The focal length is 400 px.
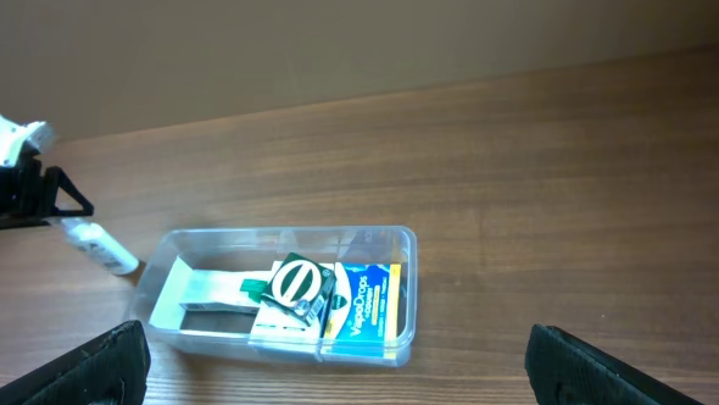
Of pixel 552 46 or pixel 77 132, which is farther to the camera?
pixel 77 132

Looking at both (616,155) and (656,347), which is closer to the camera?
(656,347)

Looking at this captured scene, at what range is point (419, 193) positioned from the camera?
22.77 inches

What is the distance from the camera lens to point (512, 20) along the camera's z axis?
2.060 feet

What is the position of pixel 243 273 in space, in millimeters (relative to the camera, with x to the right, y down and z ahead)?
(-150, 91, 505)

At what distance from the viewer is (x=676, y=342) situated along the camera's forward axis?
0.402 metres

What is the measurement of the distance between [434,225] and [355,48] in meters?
0.340

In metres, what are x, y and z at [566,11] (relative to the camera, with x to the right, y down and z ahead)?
(0.322, -0.298, 0.617)

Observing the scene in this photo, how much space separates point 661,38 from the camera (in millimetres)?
649

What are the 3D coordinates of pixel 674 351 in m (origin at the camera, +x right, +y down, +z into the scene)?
(0.310, 0.147, 0.398)

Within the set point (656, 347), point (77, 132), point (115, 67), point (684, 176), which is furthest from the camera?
point (77, 132)

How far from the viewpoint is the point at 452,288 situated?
0.480 metres

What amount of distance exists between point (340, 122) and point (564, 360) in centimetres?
65.8

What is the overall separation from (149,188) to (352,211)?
15.35 inches

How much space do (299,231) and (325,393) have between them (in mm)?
181

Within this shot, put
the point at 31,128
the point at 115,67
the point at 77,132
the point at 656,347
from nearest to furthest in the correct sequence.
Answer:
1. the point at 656,347
2. the point at 31,128
3. the point at 115,67
4. the point at 77,132

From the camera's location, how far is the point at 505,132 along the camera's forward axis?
0.624 metres

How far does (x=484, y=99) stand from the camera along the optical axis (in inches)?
26.78

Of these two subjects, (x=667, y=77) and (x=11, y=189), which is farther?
(x=667, y=77)

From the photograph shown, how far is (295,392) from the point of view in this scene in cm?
43.6

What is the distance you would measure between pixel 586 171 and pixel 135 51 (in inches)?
29.77

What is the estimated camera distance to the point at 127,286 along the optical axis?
57.0cm

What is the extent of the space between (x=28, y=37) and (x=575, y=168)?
917 millimetres
